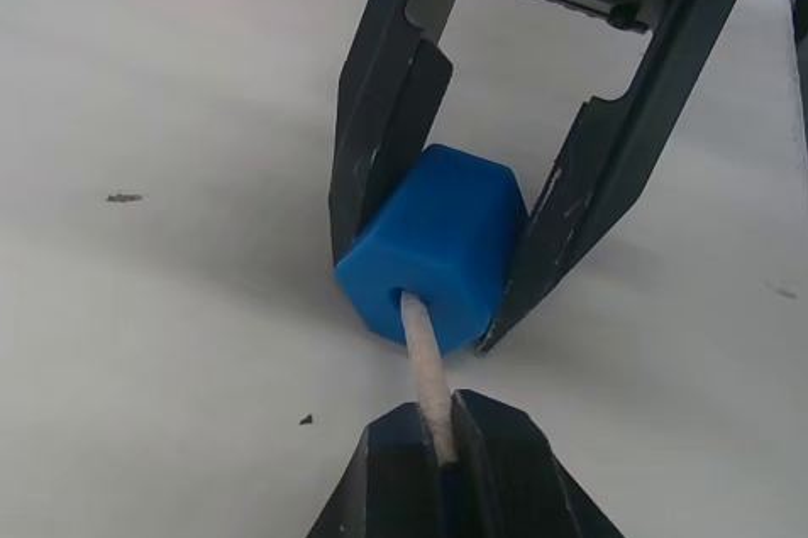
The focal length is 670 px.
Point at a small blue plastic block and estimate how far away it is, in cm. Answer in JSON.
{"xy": [441, 236], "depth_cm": 11.5}
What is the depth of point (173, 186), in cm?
14.7
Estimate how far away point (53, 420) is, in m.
0.115
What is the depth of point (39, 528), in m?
0.104
